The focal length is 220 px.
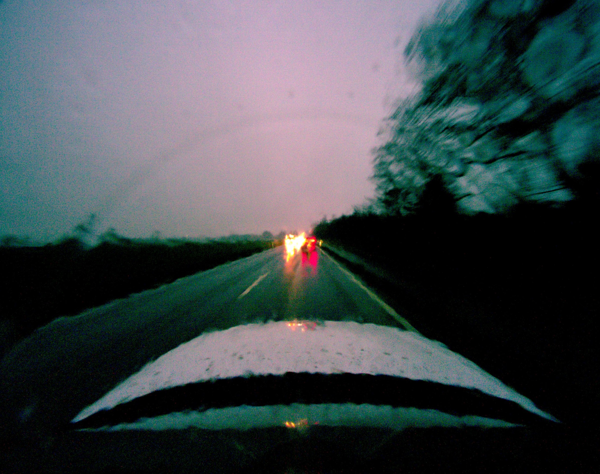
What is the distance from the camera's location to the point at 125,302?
6.31 metres

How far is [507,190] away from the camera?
10900 mm

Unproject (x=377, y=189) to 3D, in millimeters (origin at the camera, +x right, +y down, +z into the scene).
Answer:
(4771, -2962, 14525)

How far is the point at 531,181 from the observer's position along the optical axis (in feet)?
33.1

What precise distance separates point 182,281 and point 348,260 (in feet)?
31.0

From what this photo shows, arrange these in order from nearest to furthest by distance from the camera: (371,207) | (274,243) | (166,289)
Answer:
(166,289)
(371,207)
(274,243)

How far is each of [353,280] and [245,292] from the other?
3.85 meters

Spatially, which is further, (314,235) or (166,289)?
(314,235)

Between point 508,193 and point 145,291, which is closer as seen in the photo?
point 145,291

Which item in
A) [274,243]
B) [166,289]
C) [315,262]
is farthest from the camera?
[274,243]

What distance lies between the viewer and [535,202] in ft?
36.5

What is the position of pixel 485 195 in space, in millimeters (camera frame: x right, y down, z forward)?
(8471, -1845, 10511)

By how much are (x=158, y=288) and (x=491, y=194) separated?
48.1 feet

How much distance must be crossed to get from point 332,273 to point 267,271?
116 inches

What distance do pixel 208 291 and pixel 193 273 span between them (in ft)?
18.5

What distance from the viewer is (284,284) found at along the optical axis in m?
7.08

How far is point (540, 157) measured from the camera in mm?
7594

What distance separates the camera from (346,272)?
9.32 meters

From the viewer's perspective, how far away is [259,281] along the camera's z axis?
7.82m

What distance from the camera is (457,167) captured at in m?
7.86

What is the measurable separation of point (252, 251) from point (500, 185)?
73.9 feet

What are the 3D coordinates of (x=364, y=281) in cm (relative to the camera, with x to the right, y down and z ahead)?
(211, 160, 793)

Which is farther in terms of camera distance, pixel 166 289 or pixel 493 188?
pixel 493 188
